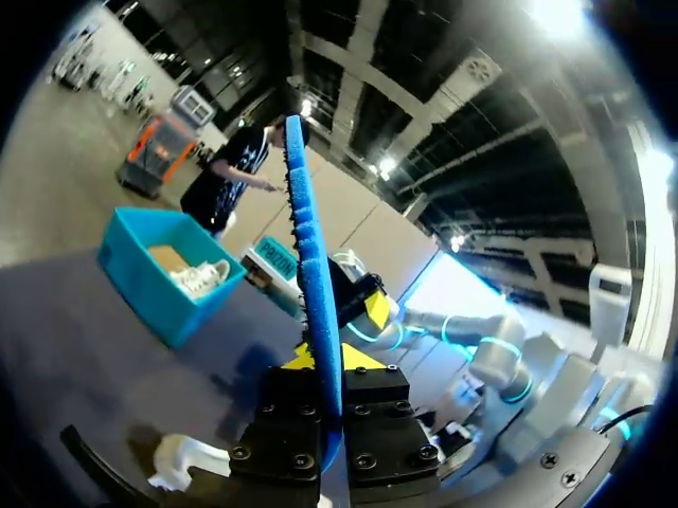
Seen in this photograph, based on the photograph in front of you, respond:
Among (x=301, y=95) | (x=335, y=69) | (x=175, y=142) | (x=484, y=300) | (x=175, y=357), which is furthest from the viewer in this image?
(x=301, y=95)

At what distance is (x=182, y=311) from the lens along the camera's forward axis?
34.1 cm

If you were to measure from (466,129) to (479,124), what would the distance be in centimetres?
39.5

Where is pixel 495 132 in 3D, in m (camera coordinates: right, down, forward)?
(3.092, -2.476, 3.033)

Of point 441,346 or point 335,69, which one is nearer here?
point 441,346

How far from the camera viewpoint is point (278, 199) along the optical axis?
7.929 ft

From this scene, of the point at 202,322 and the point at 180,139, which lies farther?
the point at 180,139

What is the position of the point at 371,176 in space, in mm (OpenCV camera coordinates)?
(1103, -2676, 6810)

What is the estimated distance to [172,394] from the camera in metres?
0.261

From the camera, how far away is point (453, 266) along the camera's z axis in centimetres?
201.7

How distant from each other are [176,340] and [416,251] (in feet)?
7.303

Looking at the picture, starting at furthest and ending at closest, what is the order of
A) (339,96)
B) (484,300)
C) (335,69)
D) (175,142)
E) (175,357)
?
(339,96)
(335,69)
(175,142)
(484,300)
(175,357)

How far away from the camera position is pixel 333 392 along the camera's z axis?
0.232ft

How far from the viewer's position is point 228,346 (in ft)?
1.698

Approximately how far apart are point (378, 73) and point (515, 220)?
4.637m

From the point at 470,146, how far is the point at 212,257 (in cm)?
523.0

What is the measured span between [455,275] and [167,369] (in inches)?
89.22

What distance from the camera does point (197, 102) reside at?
189.1cm

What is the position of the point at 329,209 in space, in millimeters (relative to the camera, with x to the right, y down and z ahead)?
(-76, -545, 2386)

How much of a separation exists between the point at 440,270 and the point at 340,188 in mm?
1369

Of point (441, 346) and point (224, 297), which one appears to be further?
point (441, 346)

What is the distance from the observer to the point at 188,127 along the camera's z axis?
206.6 cm

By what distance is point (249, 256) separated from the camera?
175.3 centimetres
